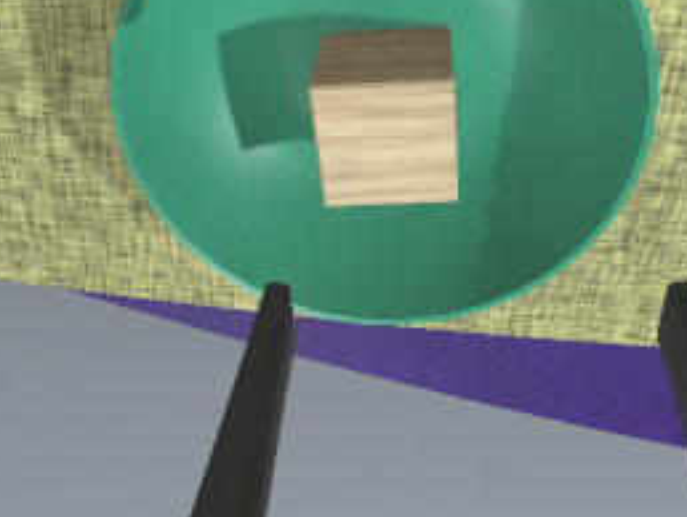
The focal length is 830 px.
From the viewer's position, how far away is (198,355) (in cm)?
84.5

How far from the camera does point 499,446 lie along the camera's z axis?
868mm

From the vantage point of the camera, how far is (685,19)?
275 mm

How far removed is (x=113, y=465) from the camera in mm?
715
